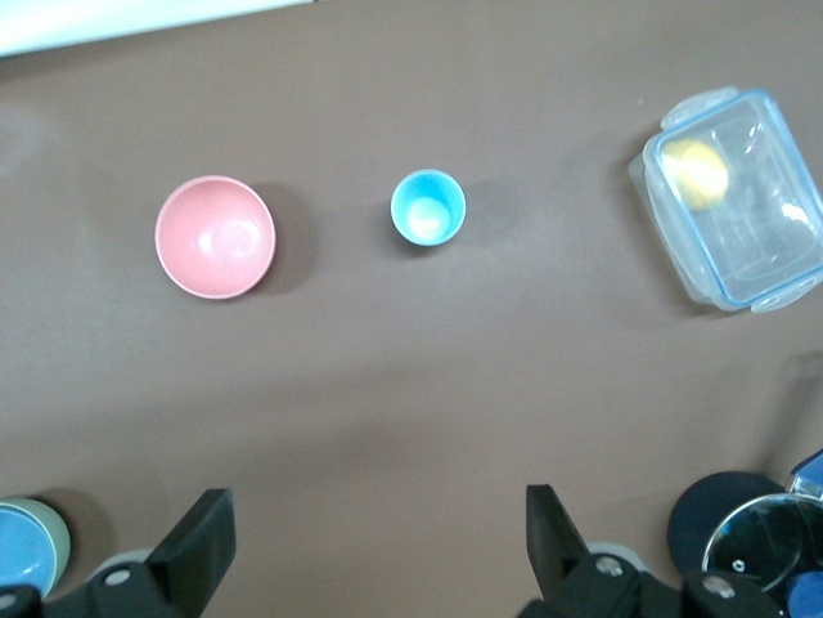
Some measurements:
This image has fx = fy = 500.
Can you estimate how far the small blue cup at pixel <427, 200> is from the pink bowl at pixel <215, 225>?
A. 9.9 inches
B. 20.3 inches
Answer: A
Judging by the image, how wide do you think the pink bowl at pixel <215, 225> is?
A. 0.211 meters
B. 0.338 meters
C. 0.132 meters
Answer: C
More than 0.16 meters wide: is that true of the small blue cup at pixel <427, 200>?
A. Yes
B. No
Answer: B
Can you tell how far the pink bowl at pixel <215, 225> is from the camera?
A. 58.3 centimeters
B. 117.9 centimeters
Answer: A
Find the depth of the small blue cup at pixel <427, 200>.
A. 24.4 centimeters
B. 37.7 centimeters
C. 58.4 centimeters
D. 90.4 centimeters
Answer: C
